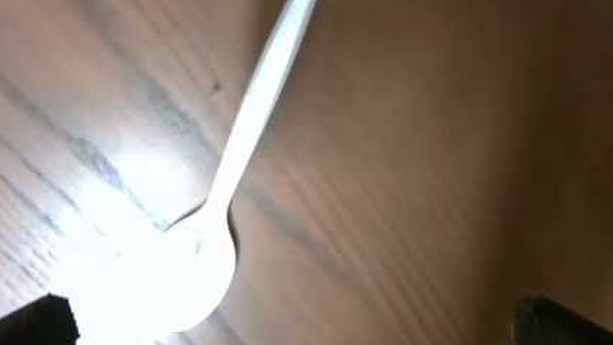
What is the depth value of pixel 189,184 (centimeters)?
The camera is 21.2 centimeters from pixel 189,184.

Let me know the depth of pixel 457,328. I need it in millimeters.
About 246 millimeters.

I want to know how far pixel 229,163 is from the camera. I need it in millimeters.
Maybe 210 millimeters.

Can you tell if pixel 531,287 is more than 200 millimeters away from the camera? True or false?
true

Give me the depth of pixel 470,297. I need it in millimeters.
Somewhere near 242 millimeters.

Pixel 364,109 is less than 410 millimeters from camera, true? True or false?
true

